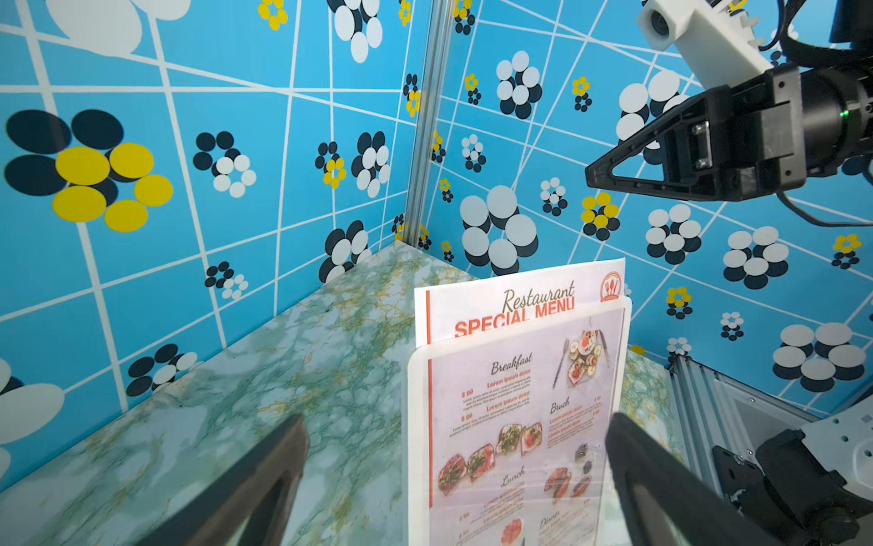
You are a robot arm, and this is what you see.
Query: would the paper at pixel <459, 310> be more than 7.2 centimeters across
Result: no
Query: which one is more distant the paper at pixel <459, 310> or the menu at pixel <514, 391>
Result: the menu
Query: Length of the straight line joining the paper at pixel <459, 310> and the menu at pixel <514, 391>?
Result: about 83 millimeters
